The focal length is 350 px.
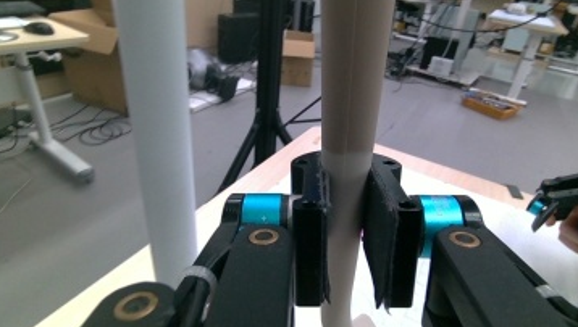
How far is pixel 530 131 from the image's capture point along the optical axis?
2559 mm

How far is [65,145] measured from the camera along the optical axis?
1.840 metres

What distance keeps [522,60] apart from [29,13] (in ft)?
11.675

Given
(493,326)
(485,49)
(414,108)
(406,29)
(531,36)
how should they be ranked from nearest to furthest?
(493,326) < (414,108) < (531,36) < (485,49) < (406,29)

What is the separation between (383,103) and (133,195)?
76.99 inches

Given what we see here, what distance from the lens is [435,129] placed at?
2415 millimetres

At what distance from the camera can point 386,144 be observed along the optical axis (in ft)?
7.071

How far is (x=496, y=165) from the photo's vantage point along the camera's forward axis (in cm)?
205.5

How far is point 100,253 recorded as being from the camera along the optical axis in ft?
4.135

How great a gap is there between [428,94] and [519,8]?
1462 millimetres

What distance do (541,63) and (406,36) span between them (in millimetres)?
1786

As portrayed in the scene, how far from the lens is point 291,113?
2.430 m

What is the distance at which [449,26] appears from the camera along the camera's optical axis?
3.331m

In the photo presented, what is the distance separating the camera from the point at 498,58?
3.827m

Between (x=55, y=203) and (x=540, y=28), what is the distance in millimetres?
3776

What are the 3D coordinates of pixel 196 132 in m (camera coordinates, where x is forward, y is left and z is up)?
(2.093, 0.542, 0.180)

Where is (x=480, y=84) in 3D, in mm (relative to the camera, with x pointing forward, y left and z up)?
(3365, -1899, 785)

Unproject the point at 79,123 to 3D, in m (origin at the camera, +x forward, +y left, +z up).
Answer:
(2.061, 1.191, 0.230)

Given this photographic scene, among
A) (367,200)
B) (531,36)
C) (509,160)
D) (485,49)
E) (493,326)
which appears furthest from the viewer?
(485,49)

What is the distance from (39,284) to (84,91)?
1455 millimetres

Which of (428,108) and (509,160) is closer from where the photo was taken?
(509,160)

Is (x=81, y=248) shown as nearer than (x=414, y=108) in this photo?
Yes

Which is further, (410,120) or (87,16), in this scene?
(410,120)
